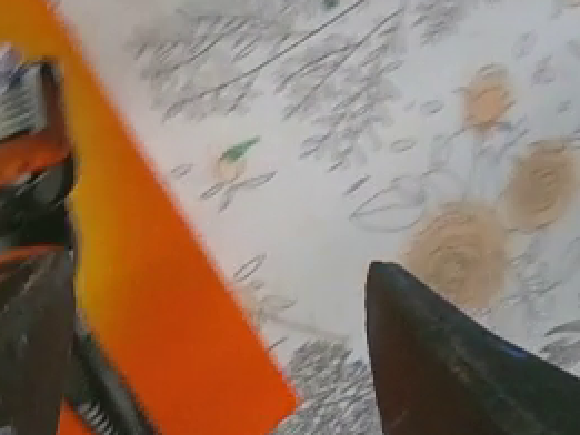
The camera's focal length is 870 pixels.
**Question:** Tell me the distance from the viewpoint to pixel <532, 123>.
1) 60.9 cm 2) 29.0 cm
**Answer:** 2) 29.0 cm

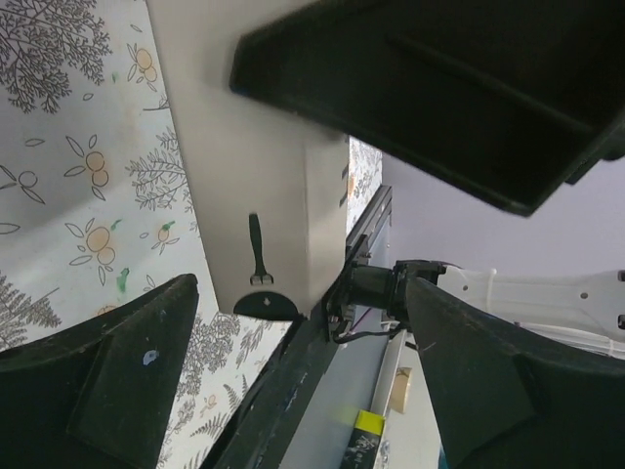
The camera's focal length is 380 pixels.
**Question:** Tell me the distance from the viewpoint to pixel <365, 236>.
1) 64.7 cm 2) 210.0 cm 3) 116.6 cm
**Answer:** 1) 64.7 cm

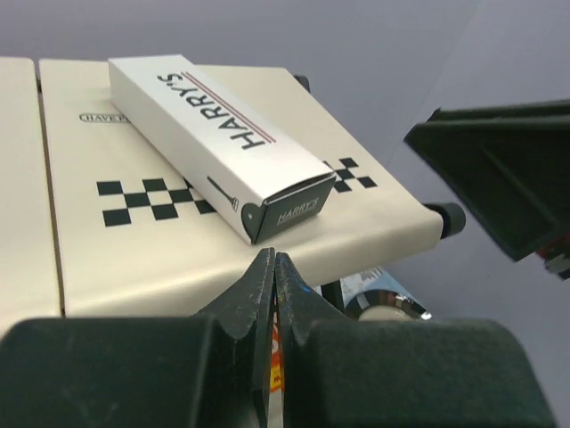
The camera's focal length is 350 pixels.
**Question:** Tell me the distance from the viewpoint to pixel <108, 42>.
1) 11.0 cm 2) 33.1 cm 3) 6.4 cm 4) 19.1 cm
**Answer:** 2) 33.1 cm

